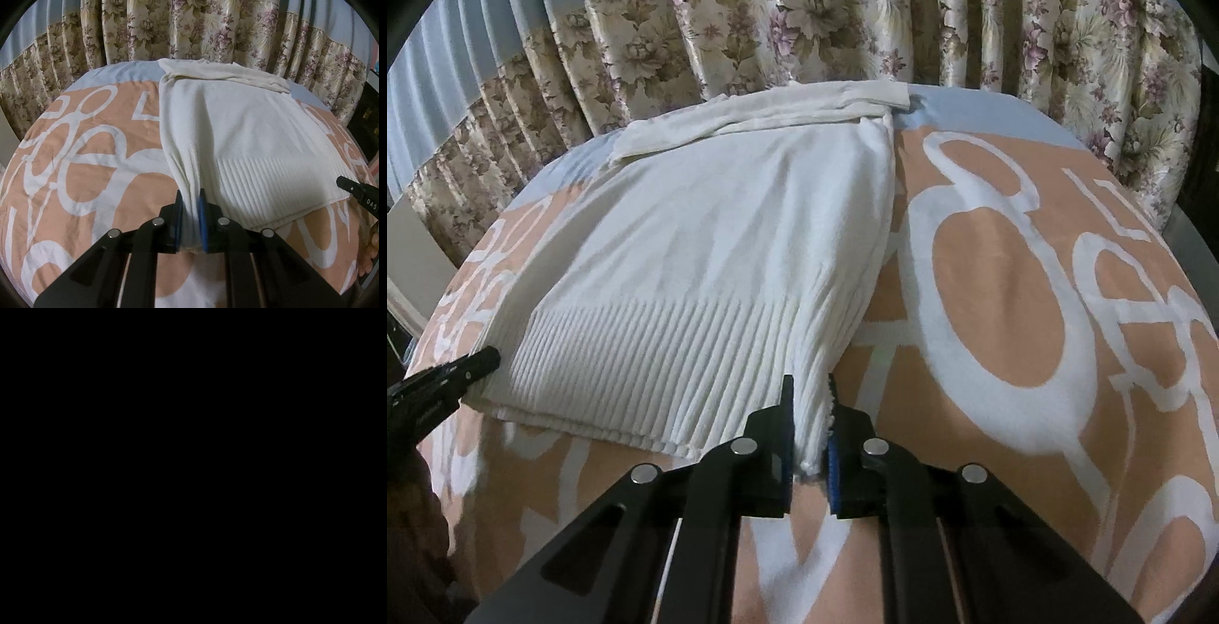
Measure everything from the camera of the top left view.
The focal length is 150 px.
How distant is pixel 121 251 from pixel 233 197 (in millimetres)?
115

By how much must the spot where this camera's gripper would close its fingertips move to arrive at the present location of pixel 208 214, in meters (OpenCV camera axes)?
(0.013, 0.003, -0.043)

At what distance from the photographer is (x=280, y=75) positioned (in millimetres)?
608

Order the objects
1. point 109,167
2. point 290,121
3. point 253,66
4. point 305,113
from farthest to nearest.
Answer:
point 253,66 > point 305,113 > point 290,121 > point 109,167

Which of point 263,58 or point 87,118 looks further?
point 263,58

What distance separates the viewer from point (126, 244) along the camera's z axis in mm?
62

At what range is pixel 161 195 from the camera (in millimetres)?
145

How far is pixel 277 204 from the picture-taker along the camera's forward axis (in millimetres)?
133

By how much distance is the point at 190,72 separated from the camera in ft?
1.14

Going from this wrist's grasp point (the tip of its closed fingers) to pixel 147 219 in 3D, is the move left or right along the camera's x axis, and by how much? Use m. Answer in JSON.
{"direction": "left", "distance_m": 0.040}

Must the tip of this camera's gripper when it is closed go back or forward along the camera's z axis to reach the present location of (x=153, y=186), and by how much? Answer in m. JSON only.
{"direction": "forward", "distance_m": 0.020}

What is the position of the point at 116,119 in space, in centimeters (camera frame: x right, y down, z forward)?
(-12.5, -6.3, 22.4)

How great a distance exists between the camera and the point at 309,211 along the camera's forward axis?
5.10 inches

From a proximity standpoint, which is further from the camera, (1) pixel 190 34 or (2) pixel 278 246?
(1) pixel 190 34

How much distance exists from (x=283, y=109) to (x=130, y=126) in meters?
0.33

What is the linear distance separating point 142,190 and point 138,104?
176 millimetres

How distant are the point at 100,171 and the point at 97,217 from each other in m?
0.06

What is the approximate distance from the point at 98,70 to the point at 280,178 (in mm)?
642

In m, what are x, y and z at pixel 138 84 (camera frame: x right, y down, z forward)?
(-0.130, -0.183, 0.322)

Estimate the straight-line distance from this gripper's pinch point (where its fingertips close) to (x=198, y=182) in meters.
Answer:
0.01

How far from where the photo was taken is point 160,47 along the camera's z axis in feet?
2.07

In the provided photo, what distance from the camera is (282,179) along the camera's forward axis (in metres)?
0.15

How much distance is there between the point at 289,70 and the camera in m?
0.58

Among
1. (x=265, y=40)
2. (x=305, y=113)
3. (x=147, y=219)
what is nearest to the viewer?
(x=147, y=219)

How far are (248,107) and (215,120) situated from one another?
0.09 m

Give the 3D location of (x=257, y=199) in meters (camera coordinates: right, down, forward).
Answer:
(0.071, 0.046, 0.137)

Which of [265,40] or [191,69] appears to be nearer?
[191,69]
